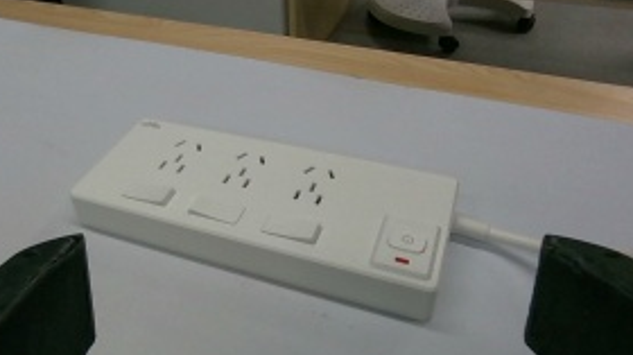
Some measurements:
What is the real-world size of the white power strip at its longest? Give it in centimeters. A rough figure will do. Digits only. 21
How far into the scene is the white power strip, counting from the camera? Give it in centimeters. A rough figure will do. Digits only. 26
